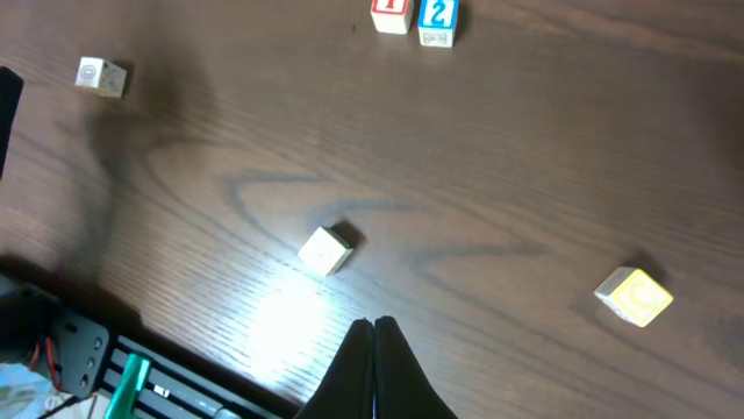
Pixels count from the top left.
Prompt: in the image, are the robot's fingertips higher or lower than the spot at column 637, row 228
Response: The robot's fingertips are lower in the image.

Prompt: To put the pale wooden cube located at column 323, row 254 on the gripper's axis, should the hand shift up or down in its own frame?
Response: The gripper should go down.

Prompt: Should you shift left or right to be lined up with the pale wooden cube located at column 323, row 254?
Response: Left, judging by the image.

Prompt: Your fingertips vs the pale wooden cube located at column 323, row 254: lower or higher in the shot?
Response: In the shot, the fingertips appear lower than the pale wooden cube located at column 323, row 254.

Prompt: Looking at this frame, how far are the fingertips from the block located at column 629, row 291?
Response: It measures 25.1 centimeters.

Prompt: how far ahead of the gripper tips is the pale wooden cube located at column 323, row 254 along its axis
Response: The pale wooden cube located at column 323, row 254: 19.6 centimeters.

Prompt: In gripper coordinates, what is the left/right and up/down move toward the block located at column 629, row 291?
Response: Move the gripper 18.3 centimeters to the right and 9.2 centimeters down.

